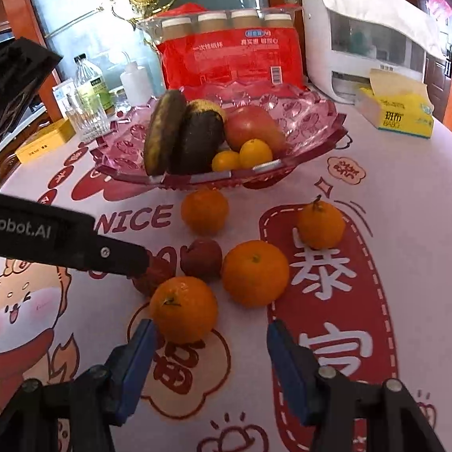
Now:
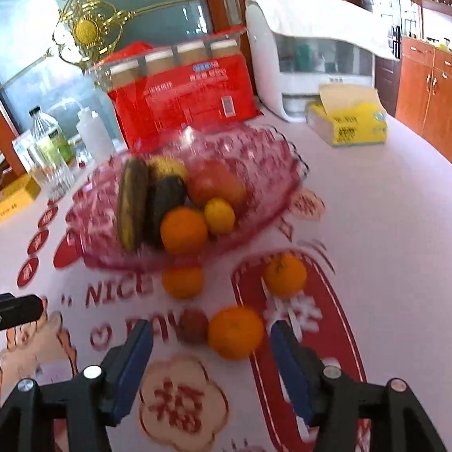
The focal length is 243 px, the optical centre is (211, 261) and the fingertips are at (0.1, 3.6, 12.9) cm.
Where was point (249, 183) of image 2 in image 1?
[290, 136]
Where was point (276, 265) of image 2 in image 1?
[312, 206]
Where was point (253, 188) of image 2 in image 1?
[294, 142]
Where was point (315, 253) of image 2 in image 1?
[353, 213]
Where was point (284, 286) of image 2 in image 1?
[318, 232]
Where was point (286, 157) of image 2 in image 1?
[330, 113]
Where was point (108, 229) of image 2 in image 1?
[135, 158]
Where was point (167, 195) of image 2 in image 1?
[203, 126]
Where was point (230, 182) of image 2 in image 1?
[270, 128]
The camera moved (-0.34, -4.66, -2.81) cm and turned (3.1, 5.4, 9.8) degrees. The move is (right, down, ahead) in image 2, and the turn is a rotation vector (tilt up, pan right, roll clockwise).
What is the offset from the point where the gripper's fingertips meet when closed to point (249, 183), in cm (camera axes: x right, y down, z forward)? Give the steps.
Match in image 1: (290, 136)
Lens distortion: too large to triangulate
Estimated depth ≈ 29.4 cm
Right of the camera ≈ 4.8 cm
Down from the camera ≈ -9.9 cm
Offset = (right, down, depth) − fingertips = (4.8, -9.9, 29.4) − (0.1, 3.6, 12.9) = (4.7, -13.5, 16.5) cm
Would the fingertips close on that exact spot? no
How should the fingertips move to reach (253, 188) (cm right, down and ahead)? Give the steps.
Match in image 1: (294, 142)
Lens distortion: too large to triangulate
Estimated depth ≈ 28.4 cm
Right of the camera ≈ 5.1 cm
Down from the camera ≈ -8.8 cm
Offset = (right, down, depth) − fingertips = (5.1, -8.8, 28.4) − (0.1, 3.6, 12.9) = (5.0, -12.4, 15.5) cm
Would the fingertips close on that exact spot? no
